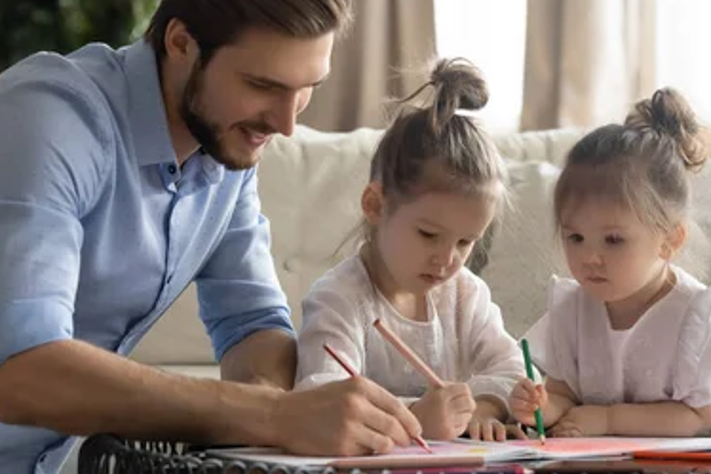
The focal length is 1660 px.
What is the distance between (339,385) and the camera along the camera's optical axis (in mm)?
1446

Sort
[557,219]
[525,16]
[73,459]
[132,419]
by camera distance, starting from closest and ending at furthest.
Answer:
[132,419], [557,219], [73,459], [525,16]

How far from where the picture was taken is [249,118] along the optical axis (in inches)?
66.8

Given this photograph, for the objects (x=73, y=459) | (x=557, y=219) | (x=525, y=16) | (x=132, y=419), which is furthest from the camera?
(x=525, y=16)

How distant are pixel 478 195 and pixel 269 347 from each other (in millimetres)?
297

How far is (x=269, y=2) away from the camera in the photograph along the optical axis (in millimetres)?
1660

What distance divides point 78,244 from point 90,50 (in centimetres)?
29

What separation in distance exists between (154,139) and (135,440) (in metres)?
0.34

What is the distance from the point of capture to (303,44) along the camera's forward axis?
1.68m

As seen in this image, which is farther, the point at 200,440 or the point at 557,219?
the point at 557,219

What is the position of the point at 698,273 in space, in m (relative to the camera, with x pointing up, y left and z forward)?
(-0.07, -0.65, 3.14)

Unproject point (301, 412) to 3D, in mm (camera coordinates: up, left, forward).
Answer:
(-152, 47, 1451)

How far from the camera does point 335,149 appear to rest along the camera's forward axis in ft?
10.7

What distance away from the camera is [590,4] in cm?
470

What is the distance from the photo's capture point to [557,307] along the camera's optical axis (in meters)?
1.86

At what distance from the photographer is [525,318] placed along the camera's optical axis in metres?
3.08

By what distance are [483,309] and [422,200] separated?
0.60 ft

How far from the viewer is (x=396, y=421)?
1440 mm

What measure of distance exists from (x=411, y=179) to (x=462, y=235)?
0.09 m

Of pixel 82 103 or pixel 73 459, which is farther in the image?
pixel 73 459

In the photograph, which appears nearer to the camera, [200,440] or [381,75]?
[200,440]

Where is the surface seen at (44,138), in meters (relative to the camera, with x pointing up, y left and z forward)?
(0.09, 0.30, 1.59)

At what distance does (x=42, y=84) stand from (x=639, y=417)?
684 mm
